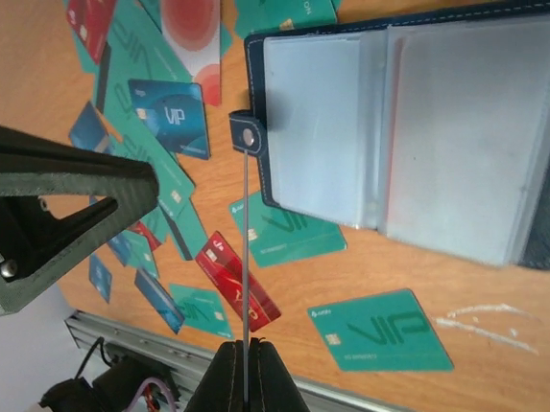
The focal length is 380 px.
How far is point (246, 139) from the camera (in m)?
0.210
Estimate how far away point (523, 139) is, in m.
0.137
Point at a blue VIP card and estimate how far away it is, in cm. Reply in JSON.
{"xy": [168, 107], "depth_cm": 28.1}
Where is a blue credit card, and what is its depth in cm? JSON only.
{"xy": [100, 277], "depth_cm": 54.8}
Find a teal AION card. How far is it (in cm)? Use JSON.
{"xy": [375, 332], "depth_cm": 23.8}
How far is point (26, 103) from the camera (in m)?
0.469
